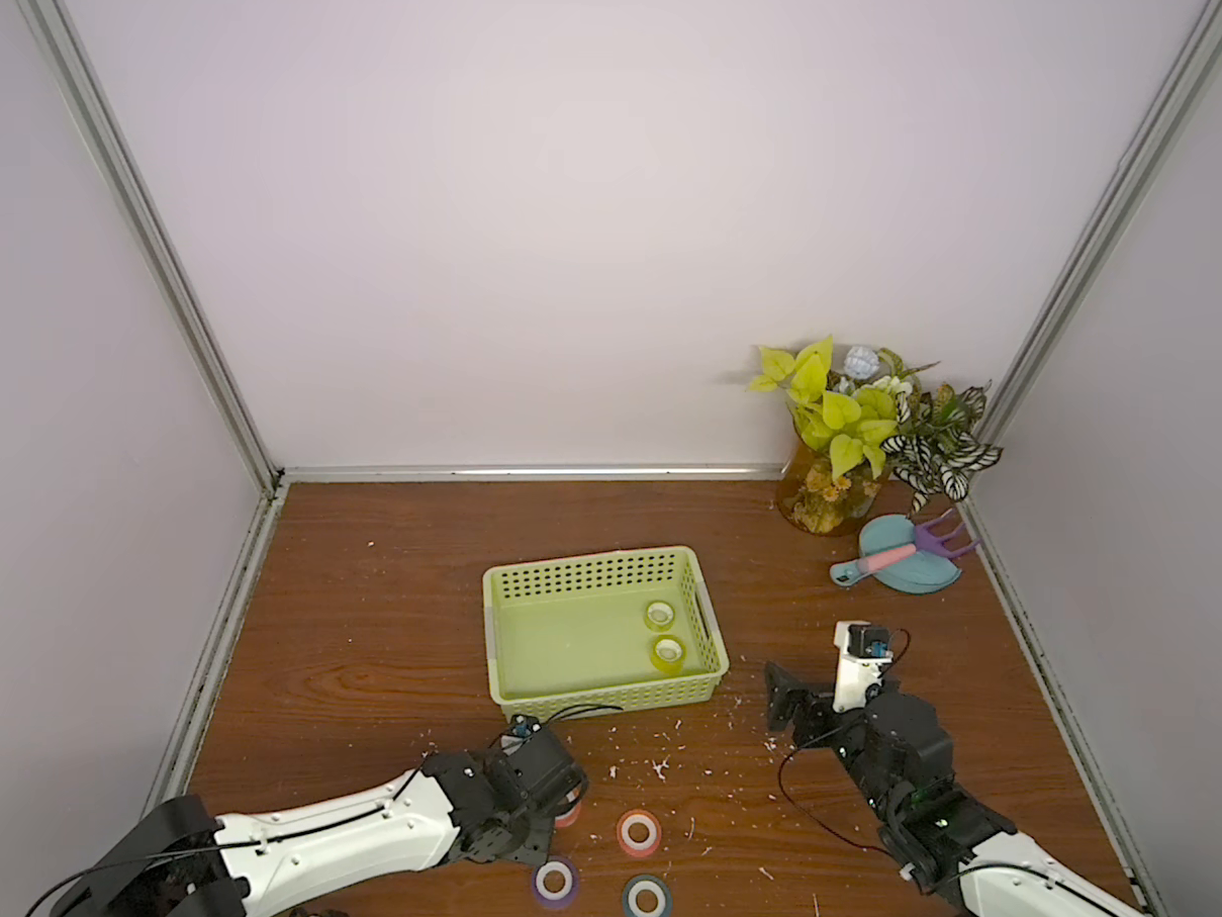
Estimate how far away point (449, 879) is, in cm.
83.2
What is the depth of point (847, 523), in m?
1.139
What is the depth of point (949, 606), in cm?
107.7
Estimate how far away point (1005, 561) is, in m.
1.174
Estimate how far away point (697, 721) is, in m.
0.949
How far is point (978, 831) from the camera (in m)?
0.611
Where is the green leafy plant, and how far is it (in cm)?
(922, 441), 91.3 cm
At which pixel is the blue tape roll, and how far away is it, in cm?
(647, 898), 81.3 cm
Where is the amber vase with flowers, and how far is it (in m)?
(821, 500), 1.104 m
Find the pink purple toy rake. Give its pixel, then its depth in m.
(925, 542), 1.133 m
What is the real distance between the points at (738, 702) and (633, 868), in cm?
25.6
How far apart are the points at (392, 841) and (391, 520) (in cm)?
73.2
